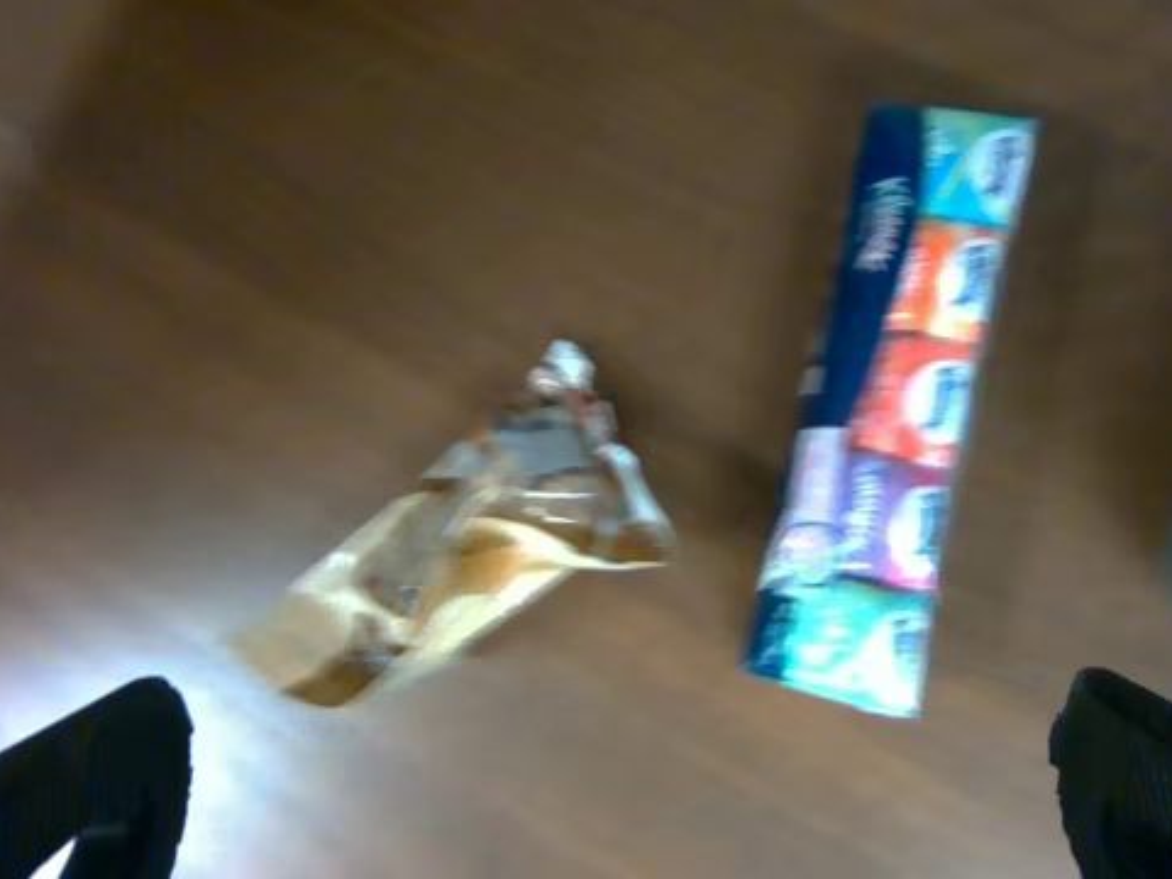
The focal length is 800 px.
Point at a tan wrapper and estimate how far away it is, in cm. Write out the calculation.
Position in the image: (528, 509)
Edge pixels: (333, 705), (618, 444)
Size in the image = sqrt((618 - 333)^2 + (705 - 444)^2) = 386 px
Actual size ≈ 17.5 cm
Distance from the camera = focal length * actual size / size in the image = 800 * 17.5 / 386 = 36.3 cm
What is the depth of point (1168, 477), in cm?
37.7
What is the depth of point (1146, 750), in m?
0.080
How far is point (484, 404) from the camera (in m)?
0.430
